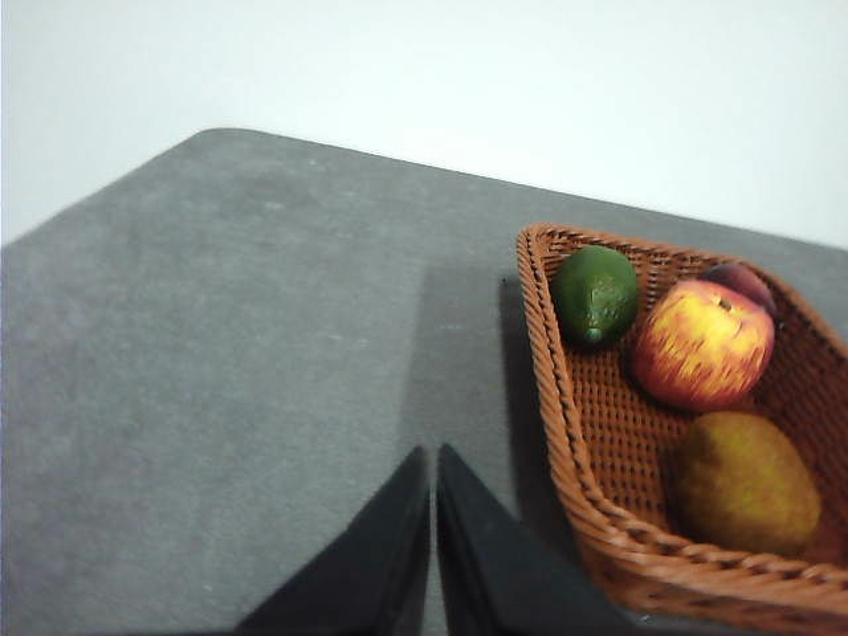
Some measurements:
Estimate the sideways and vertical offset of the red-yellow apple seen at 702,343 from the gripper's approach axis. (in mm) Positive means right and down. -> (+142, +54)
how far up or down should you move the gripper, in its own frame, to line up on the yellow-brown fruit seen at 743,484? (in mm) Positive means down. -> +80
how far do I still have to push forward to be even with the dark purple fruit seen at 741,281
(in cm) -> 26.9
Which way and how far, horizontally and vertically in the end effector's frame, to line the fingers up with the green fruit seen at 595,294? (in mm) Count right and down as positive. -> (+98, +45)
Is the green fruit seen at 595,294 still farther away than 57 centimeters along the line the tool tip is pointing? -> No
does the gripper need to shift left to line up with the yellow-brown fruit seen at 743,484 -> No
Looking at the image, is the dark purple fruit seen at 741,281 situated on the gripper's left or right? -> right
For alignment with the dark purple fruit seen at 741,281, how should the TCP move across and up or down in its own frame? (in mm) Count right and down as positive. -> (+197, +43)
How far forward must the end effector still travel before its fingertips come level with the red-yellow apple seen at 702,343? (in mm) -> 191
